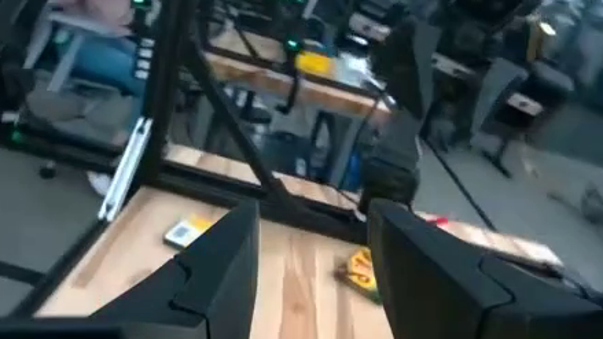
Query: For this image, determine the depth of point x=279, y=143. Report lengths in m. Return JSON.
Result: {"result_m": 2.77}
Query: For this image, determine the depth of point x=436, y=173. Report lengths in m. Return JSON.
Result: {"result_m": 3.83}
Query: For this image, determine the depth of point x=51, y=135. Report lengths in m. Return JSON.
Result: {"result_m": 0.68}
